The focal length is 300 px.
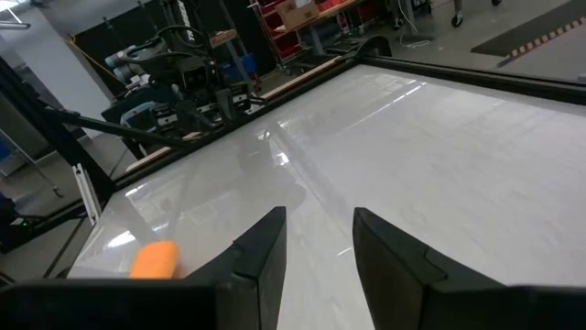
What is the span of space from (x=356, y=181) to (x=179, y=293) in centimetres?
36.4

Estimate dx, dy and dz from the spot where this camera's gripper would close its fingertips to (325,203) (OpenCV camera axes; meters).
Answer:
(0.028, 0.029, 0.266)

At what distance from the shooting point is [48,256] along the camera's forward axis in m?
2.623

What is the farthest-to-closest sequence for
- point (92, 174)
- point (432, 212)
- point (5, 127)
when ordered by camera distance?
point (5, 127) > point (92, 174) > point (432, 212)

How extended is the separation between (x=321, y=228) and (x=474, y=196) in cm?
16.1

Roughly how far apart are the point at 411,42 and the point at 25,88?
3.628m

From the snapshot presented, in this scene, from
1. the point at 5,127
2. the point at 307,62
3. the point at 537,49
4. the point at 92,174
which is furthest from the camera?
the point at 5,127

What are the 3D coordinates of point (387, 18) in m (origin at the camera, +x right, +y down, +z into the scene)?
(1.352, -2.142, 4.286)

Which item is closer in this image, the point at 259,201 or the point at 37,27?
the point at 259,201

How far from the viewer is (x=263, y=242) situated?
7.4 centimetres

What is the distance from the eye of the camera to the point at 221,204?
1.580ft

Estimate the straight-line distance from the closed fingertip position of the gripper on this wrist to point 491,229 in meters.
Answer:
0.219

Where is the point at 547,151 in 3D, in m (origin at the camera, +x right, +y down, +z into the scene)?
(0.256, -0.015, 0.298)

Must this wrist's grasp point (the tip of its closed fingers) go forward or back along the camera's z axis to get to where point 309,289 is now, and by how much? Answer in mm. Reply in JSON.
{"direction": "forward", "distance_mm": 172}

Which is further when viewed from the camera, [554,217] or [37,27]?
[37,27]

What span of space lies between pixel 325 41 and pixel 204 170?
10.582 feet

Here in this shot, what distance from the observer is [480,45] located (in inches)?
103.37

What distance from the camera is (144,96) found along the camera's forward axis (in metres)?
2.712

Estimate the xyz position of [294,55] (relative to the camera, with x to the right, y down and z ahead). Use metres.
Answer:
(-0.005, -1.393, 3.728)

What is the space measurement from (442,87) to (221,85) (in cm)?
40.1

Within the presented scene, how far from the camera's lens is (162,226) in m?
0.501

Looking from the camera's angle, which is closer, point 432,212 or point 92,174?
point 432,212

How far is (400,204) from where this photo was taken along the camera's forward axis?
12.67 inches

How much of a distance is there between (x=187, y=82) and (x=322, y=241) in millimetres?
389

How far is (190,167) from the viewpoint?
26.75 inches

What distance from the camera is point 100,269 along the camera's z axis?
0.466m

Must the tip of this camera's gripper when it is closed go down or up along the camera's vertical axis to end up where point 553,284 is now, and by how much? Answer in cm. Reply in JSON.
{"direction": "down", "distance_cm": 6.3}
